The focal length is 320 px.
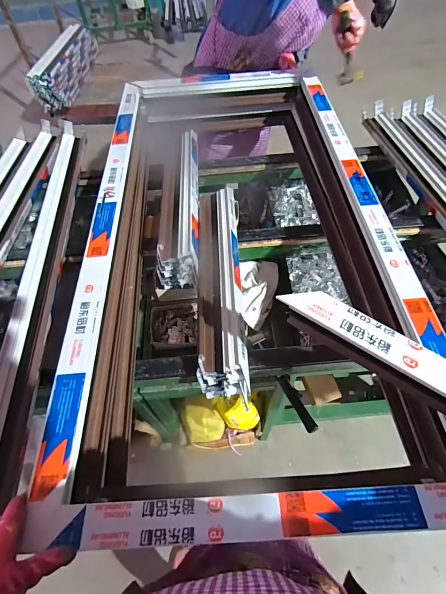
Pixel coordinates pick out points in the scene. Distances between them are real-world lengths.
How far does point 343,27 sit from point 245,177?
0.439 metres

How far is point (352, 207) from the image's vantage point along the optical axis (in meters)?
0.679

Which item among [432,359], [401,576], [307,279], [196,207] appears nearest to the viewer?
[432,359]

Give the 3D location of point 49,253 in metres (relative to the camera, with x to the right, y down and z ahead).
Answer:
(-0.406, -0.101, 0.744)

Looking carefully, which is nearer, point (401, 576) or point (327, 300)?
point (327, 300)

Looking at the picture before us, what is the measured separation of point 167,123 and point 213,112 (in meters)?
0.161

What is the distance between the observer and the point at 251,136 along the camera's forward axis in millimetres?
1204

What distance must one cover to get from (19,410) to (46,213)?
507mm

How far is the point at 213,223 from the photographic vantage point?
77.7 centimetres

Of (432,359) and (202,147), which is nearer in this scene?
(432,359)

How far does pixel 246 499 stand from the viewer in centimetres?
36.8

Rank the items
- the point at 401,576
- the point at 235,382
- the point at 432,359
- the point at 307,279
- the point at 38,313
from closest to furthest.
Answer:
the point at 432,359 < the point at 235,382 < the point at 38,313 < the point at 307,279 < the point at 401,576

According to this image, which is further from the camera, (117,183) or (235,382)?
(117,183)

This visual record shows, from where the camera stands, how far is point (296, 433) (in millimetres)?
1342

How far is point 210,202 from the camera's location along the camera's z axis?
81.1cm

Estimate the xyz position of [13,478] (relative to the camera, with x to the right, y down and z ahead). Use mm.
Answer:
(-332, 288, 505)

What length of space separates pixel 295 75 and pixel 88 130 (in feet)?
2.264

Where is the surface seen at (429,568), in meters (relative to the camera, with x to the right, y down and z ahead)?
(0.707, 0.931, 1.091)

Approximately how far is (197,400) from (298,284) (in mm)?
463

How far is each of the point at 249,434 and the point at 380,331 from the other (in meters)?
0.861

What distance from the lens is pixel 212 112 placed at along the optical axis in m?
1.095

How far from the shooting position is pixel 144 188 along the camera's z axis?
901 mm

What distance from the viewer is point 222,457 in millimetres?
1253
